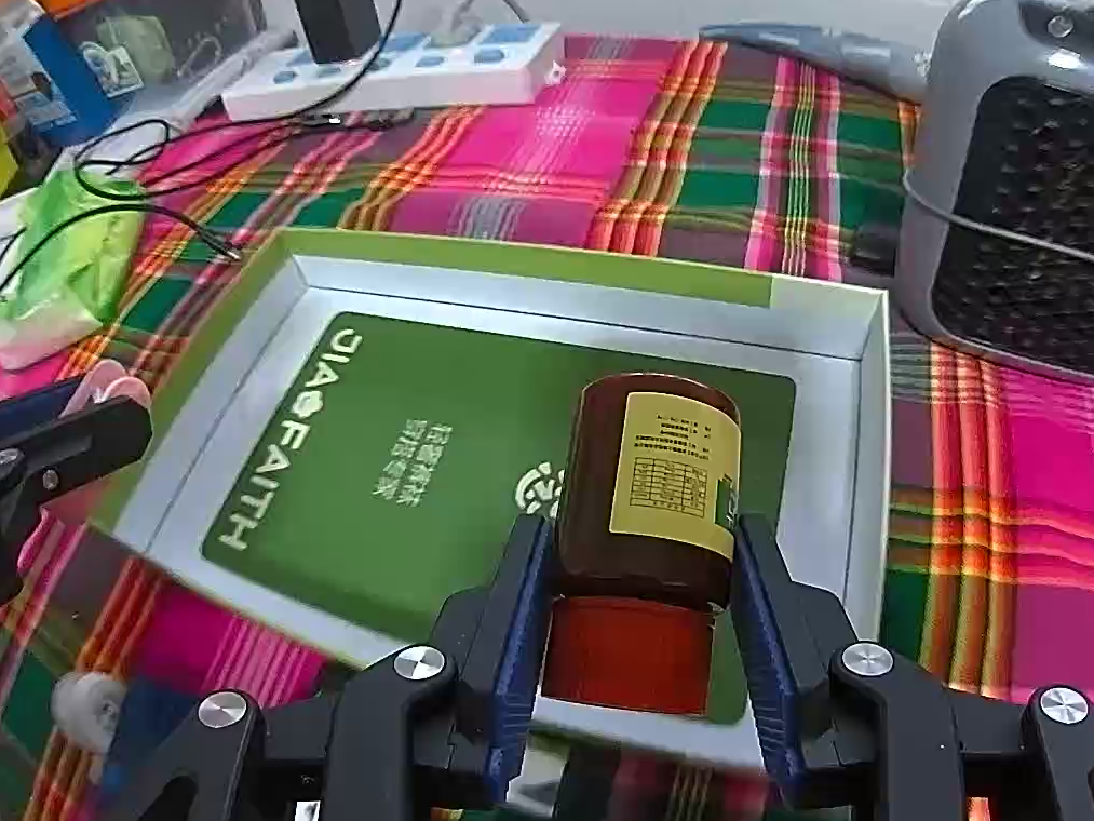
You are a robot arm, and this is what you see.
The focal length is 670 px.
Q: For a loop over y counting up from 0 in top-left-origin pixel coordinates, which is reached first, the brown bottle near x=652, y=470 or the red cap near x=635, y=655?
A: the brown bottle
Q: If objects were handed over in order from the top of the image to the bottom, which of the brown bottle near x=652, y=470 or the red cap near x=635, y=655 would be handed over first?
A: the brown bottle
